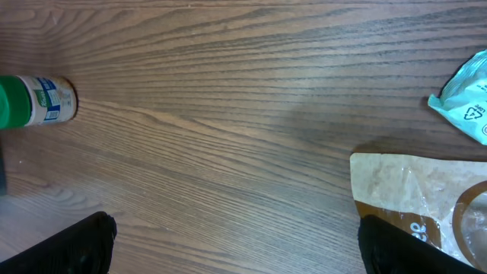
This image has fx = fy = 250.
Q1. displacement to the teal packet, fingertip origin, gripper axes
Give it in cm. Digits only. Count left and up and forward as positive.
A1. -15.9, 2.6, 9.9

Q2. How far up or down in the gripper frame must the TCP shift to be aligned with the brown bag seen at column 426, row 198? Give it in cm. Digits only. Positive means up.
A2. -4.8

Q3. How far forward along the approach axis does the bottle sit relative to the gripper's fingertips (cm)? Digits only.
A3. 23.1

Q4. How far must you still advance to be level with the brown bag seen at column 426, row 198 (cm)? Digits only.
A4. 7.7

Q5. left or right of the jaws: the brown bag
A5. right

